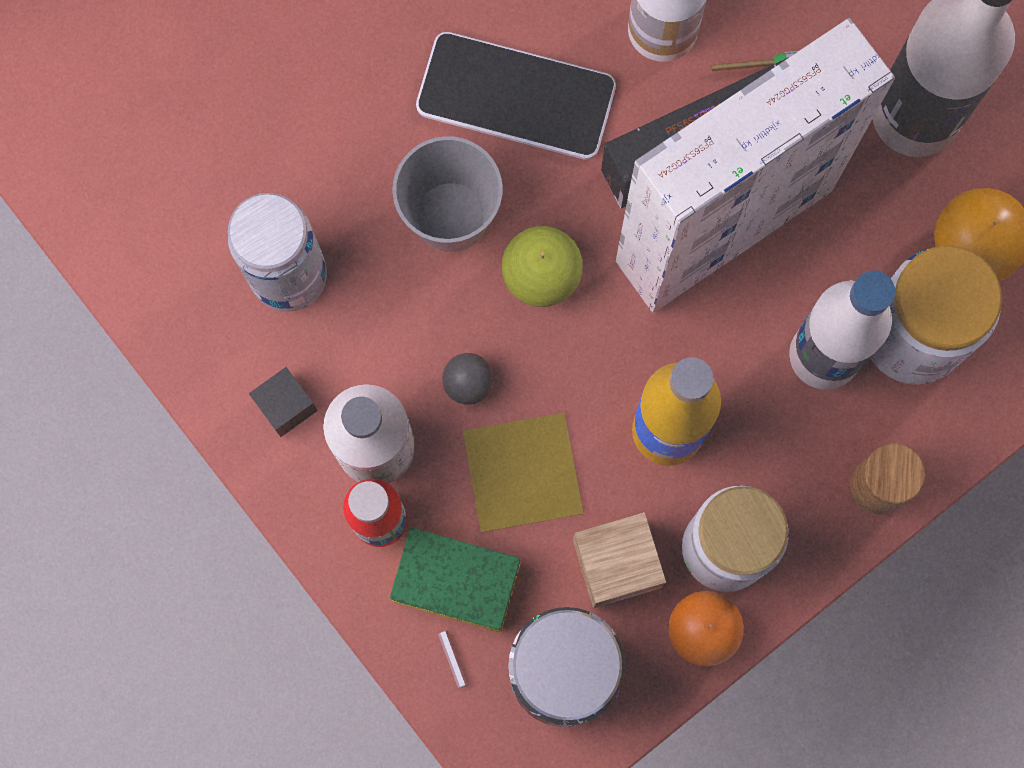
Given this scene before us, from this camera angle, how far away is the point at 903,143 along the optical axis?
164.1 cm

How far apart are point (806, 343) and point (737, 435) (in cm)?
11.6

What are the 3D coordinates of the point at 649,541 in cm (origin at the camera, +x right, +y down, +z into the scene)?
(10.9, 12.5, 154.7)

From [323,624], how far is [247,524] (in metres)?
0.15

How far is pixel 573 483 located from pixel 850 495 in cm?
22.9

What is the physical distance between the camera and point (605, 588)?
5.053 ft

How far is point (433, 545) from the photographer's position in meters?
1.57

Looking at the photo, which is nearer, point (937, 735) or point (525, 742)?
point (525, 742)

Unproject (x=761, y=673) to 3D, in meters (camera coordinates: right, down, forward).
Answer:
(0.295, 0.342, 2.305)

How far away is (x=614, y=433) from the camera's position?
162.2 centimetres

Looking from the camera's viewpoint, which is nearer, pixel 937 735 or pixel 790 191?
pixel 790 191

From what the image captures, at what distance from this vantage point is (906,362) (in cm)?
155.9

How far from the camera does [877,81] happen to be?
1.38m

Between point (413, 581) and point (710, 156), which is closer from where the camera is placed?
point (710, 156)

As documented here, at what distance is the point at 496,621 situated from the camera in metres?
1.56

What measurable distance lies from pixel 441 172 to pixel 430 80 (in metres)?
0.09

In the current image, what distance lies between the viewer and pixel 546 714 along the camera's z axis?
1.44 m
